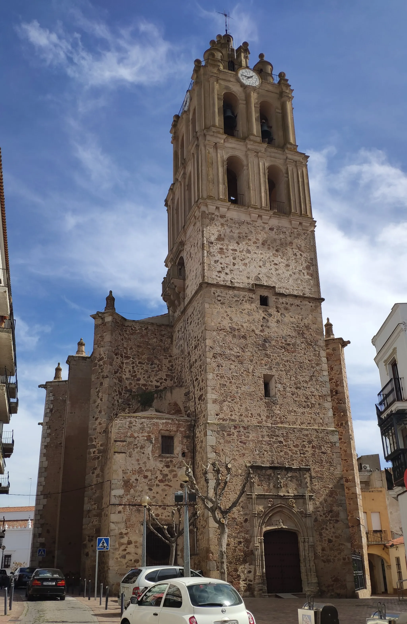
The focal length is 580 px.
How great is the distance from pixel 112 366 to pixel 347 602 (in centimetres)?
1300

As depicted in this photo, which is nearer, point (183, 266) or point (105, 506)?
point (105, 506)

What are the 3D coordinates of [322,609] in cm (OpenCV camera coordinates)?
(203, 509, 992)

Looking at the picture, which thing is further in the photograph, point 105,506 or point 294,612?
point 105,506

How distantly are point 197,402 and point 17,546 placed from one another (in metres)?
40.1

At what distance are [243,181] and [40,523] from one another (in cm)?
1851

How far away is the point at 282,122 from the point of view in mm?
29500

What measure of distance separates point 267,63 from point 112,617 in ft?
91.8

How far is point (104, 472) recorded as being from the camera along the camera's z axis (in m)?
23.3

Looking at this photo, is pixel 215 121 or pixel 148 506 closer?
pixel 148 506

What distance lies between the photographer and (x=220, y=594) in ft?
30.5

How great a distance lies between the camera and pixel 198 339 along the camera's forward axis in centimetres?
2353

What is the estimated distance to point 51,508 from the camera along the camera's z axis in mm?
27438

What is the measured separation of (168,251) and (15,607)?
18.0 m

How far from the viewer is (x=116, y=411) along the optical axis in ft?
81.8

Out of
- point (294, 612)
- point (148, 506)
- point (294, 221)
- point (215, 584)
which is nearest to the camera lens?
point (215, 584)

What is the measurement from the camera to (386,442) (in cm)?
2072

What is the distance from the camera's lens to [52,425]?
99.9ft

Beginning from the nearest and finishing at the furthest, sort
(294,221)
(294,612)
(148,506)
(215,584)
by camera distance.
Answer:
1. (215,584)
2. (294,612)
3. (148,506)
4. (294,221)

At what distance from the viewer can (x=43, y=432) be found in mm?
30375

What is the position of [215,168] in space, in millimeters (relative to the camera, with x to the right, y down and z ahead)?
(560, -6473, 26141)

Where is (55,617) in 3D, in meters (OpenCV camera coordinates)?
(-3.47, 7.16, 13.57)

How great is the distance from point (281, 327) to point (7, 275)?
10878 millimetres
